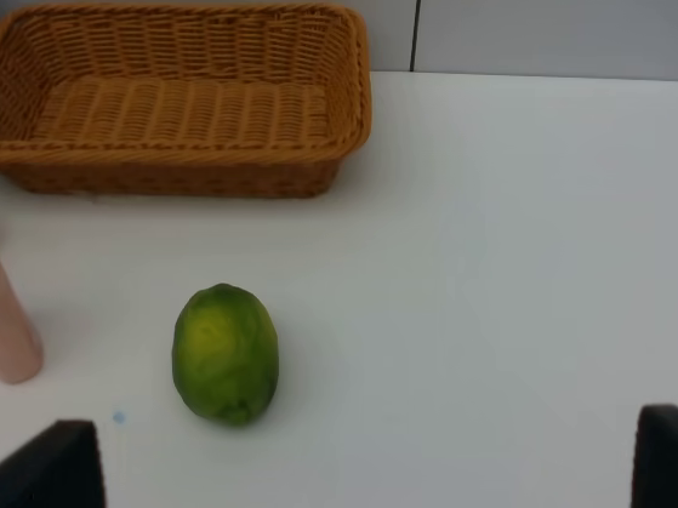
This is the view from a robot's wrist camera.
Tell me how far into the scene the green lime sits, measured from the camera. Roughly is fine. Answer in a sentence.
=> The estimated depth of the green lime from the camera is 38cm.
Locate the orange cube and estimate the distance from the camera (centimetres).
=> I can't find the orange cube in this picture.
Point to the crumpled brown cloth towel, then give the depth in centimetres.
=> I don't see a crumpled brown cloth towel.
